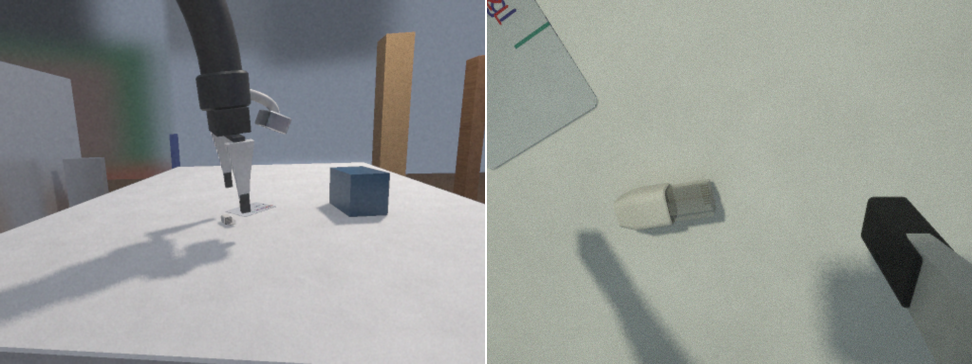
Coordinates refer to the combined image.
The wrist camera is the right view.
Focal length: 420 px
(1) Find the depth of the plug at [664, 204].
Solution: 5.7 inches
(2) For this photo, is pixel [948, 344] or pixel [656, 12] closer to the camera?
Solution: pixel [948, 344]
(3) Pixel [512, 139] from the card at [490, 68], distance?
Solution: 1.0 inches
(4) How far does the card at [490, 68] lie from the point of view of this shot?
Solution: 5.6 inches
(5) is the camera less than 4 inches away from pixel [512, 139]
(Y/N)
Solution: N
(6) Distance of pixel [948, 344] relative to the plug at [664, 204]?
Solution: 3.6 inches
(7) Find the depth of pixel [764, 28].
Solution: 5.3 inches
(8) How far is pixel [514, 356] from me, looking through this camera?
Solution: 7.5 inches
